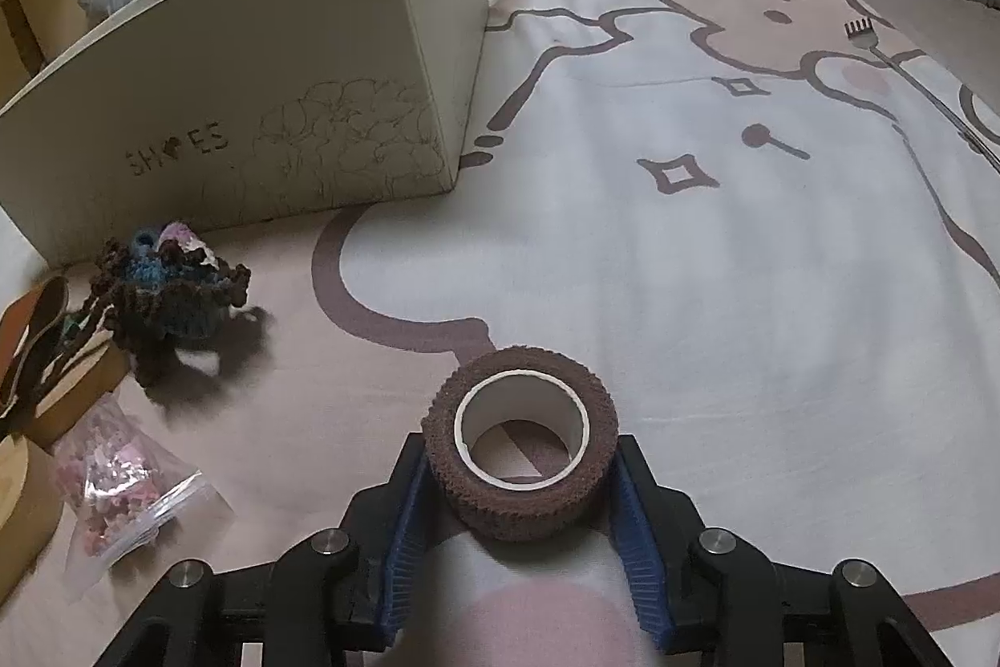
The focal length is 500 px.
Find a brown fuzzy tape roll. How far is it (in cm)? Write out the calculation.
Pixel: (528, 384)
Edge pixels: (440, 484), (609, 397)
Size in pixels = √((609 - 440)² + (484 - 397)²) = 190 px
Actual size ≈ 4.1 cm
Distance = focal length · actual size / size in pixels = 500 · 4.1 / 190 = 10.8 cm
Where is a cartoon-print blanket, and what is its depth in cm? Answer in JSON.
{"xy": [836, 336], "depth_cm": 13.2}
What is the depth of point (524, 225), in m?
0.174
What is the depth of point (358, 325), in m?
0.153
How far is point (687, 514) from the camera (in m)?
0.083
